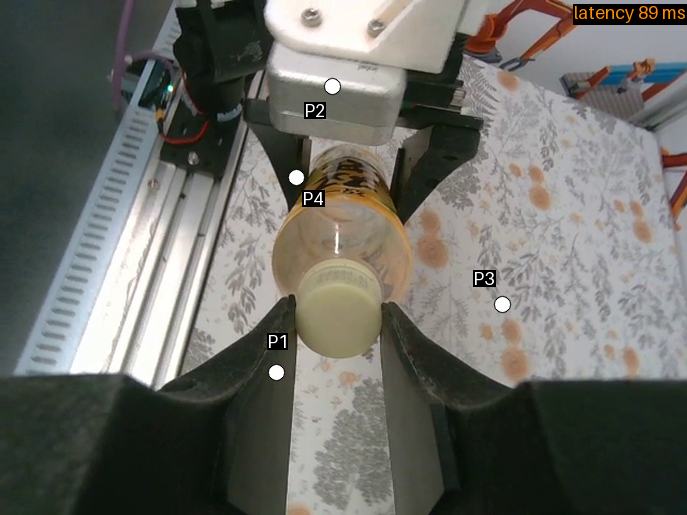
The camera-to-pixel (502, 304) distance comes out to 21 inches.
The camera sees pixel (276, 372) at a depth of 4 inches.
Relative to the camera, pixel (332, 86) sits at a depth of 5 inches.
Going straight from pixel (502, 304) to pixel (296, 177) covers 16 inches.
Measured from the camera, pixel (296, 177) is 9 inches away.
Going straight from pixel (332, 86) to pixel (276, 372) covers 3 inches.
